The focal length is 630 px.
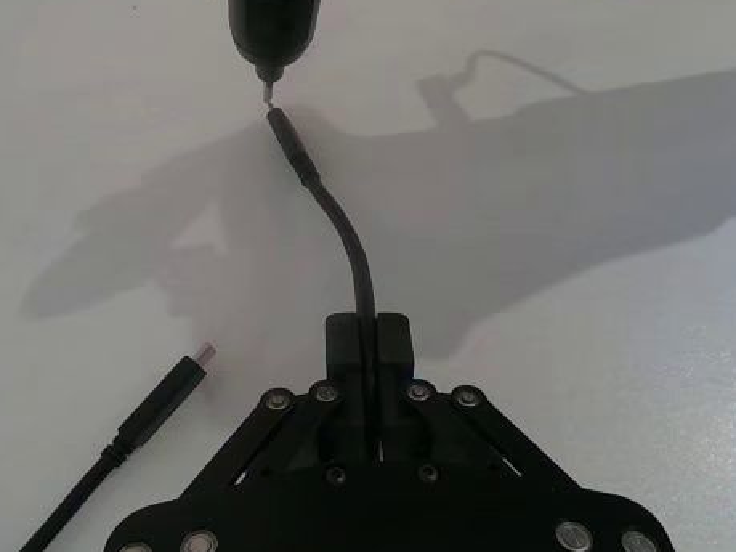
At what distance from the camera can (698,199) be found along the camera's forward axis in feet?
0.75

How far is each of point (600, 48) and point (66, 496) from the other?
0.27 metres

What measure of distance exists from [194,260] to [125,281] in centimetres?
2.2

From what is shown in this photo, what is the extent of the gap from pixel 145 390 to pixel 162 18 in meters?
0.19

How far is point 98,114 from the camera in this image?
24.0 cm

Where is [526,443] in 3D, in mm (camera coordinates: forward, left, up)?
(129, -32, -34)

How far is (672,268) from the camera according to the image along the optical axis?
20.8cm

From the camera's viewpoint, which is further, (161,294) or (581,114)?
(581,114)

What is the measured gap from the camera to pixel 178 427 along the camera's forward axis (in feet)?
0.55

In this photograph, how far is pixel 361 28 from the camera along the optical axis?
283 millimetres

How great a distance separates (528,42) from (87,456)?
240mm

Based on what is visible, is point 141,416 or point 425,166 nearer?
point 141,416

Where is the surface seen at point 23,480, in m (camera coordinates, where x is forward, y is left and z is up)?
(0.157, 0.088, -0.052)

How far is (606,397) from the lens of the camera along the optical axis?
179 mm

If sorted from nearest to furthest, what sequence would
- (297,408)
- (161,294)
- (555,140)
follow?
(297,408) < (161,294) < (555,140)

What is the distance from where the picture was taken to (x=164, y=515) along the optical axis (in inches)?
3.94

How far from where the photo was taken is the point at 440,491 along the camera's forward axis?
0.10 m

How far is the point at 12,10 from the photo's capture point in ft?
0.92

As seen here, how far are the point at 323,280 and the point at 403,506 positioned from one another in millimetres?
106

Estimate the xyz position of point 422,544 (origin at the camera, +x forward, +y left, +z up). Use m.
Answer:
(0.095, -0.008, -0.041)

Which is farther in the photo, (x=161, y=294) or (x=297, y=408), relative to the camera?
(x=161, y=294)

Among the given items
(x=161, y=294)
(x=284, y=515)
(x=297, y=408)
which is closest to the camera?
(x=284, y=515)

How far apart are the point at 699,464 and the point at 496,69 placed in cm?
17.3
